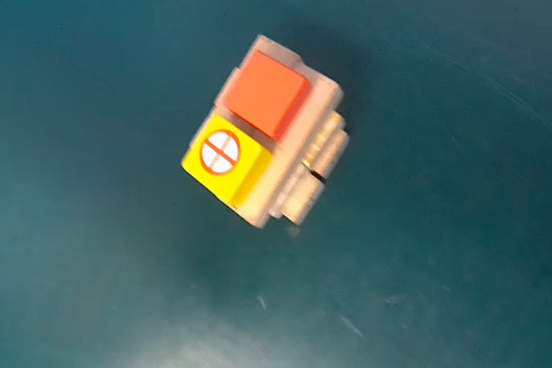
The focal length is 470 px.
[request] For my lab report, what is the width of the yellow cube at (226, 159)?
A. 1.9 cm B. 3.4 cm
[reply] B. 3.4 cm
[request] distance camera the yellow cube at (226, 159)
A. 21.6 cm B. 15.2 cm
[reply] A. 21.6 cm
